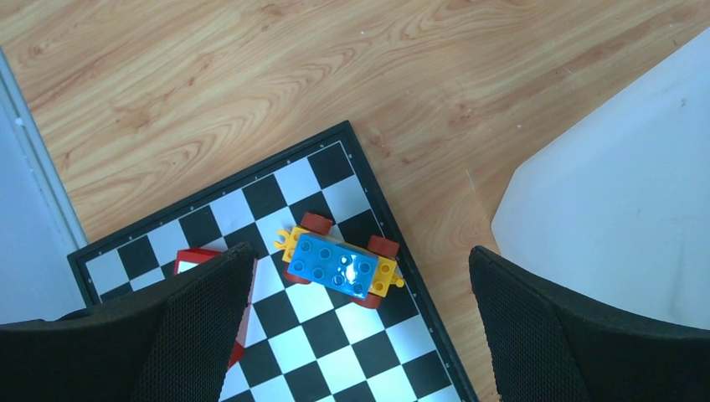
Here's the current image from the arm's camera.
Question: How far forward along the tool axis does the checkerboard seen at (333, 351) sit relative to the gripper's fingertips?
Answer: Around 3.0cm to go.

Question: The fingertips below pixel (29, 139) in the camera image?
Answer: Yes.

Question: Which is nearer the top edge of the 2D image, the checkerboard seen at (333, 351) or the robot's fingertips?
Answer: The robot's fingertips are nearer the top of the 2D image than the checkerboard seen at (333, 351).

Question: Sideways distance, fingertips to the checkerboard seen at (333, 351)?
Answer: Roughly 2.6cm left for the checkerboard seen at (333, 351).

